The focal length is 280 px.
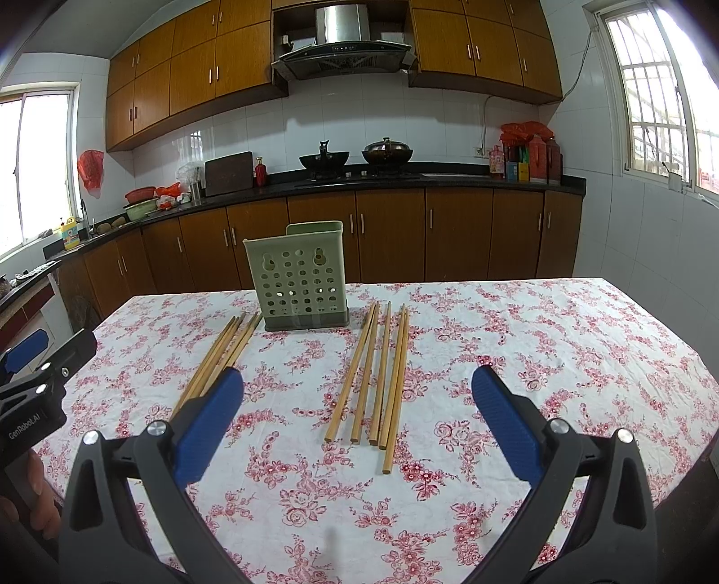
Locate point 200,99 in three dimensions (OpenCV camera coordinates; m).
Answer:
(-1.064, -1.305, 1.282)

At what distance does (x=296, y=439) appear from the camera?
229mm

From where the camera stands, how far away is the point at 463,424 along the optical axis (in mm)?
232

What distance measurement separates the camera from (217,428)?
0.268 feet

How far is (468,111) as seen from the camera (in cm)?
163.6

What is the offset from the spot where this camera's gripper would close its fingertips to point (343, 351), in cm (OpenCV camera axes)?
(-2.0, 3.9, 22.2)

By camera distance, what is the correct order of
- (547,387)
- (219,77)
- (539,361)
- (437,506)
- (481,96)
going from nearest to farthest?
(437,506)
(547,387)
(539,361)
(219,77)
(481,96)

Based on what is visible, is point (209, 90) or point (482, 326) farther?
point (209, 90)

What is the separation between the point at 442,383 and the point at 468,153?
203.3 centimetres

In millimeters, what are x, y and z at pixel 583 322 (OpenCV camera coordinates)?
(385, 49, 354)

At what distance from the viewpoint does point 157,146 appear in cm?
171.9

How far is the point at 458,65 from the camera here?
120.6 cm

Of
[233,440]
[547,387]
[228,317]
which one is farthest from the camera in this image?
[228,317]

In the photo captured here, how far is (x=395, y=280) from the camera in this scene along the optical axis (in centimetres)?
163.7

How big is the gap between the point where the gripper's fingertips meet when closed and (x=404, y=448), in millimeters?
139

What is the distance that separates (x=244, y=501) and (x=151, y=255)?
199.6 centimetres

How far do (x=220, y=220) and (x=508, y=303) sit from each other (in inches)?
61.42

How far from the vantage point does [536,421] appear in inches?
2.67

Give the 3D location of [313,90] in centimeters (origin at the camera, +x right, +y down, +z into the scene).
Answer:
(-32.9, -148.3, 160.6)

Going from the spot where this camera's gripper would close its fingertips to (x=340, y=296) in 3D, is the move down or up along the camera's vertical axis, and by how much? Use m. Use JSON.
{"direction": "up", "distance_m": 0.032}

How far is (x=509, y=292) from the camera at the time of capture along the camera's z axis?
476 millimetres

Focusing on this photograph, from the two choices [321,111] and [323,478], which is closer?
[323,478]

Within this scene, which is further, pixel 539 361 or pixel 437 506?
pixel 539 361

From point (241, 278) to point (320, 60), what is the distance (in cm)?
148.9

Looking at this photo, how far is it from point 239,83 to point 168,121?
2.271 feet

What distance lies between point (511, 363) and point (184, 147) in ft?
8.408

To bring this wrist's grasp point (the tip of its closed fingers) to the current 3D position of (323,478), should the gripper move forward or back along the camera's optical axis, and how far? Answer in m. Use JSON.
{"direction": "forward", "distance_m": 0.062}
